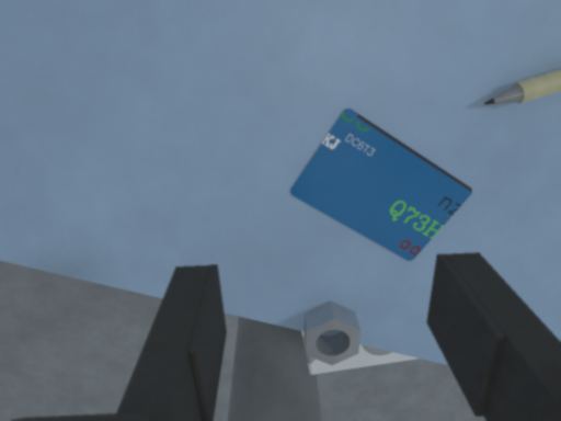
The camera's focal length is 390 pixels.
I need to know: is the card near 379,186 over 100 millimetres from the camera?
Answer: yes
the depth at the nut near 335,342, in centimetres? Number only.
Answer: 24.7
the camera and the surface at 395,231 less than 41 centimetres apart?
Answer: yes
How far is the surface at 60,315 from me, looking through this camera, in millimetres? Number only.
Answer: 991
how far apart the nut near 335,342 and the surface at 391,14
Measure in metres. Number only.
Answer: 0.187
